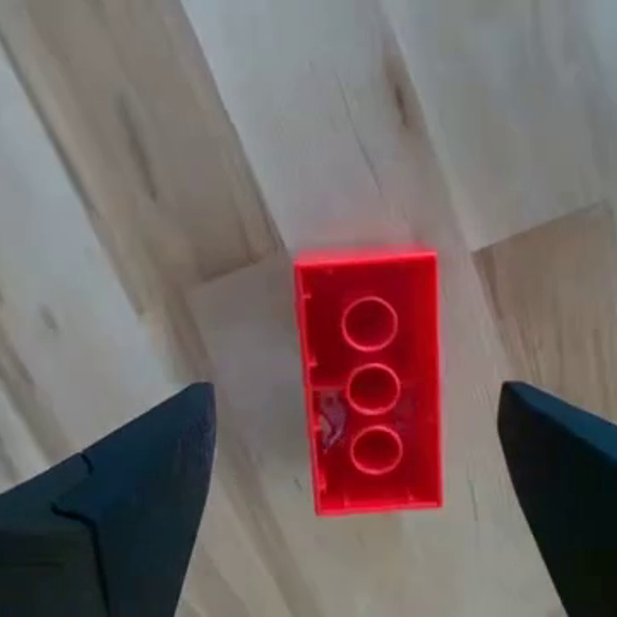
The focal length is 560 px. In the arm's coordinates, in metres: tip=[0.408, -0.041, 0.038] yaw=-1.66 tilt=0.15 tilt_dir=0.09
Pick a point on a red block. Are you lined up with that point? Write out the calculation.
Red block: pixel (365, 290)
Where the gripper would land: (359, 367)
Offset right in the image ≈ 0.001 m
Offset up in the image ≈ 0.019 m
Image right, in the arm's axes = (cos(yaw), sin(yaw)) = (cos(-1.66), sin(-1.66)) = (-0.089, -0.996)
Image up, in the arm's axes = (-sin(yaw), cos(yaw)) = (0.996, -0.089)
Move = offset right * image right + offset up * image up = 0.001 * (-0.089, -0.996) + 0.019 * (0.996, -0.089) = (0.019, -0.003) m
New position = tip + move = (0.408, -0.041) + (0.019, -0.003) = (0.427, -0.044) m
Length of the move = sqrt(0.019^2 + (-0.003)^2) = 0.019 m
Lined up (within 0.02 m)? 0.019 < 0.02, so yes
